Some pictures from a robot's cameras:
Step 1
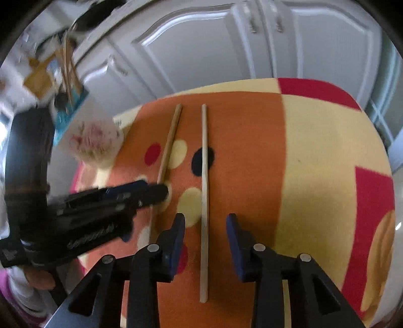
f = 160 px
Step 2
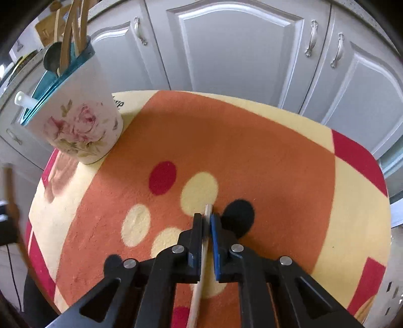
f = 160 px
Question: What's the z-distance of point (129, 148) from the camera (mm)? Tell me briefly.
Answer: Roughly 169 mm.

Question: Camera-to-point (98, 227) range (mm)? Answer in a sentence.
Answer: The depth is 133 mm.

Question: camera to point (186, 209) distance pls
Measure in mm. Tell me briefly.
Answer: Roughly 132 mm from the viewpoint.

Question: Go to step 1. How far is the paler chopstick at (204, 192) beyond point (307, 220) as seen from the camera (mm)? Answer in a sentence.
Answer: The paler chopstick at (204, 192) sits 44 mm further back.

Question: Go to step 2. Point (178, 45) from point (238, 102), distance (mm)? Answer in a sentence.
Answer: I'd say 327 mm.

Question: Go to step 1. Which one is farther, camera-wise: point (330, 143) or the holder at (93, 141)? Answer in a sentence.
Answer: The holder at (93, 141) is the farther one.

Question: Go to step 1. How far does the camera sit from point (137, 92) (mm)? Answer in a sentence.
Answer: It's about 516 mm away.

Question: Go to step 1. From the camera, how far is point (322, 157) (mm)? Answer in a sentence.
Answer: I'd estimate 123 mm.

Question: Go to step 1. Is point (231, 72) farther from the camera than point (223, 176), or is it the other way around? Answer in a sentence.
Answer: That would be point (231, 72).

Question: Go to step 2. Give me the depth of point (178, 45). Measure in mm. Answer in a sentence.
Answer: It's about 312 mm away.

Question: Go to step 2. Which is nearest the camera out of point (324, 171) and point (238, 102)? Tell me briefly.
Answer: Going with point (324, 171).

